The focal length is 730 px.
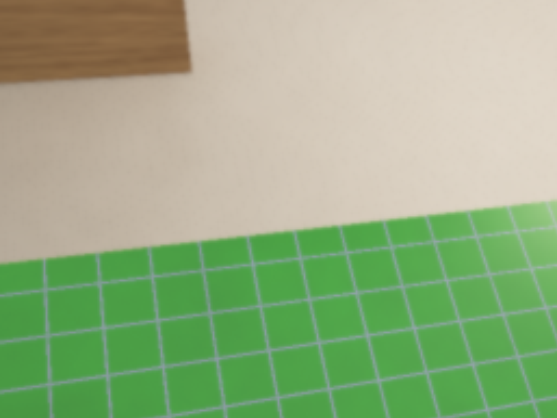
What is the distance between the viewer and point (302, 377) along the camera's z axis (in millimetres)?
341

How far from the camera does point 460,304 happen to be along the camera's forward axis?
1.202 feet

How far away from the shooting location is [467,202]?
144.0cm

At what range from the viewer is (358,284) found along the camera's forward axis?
37.2cm

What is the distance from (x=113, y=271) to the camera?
373mm

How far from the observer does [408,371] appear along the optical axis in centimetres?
34.4
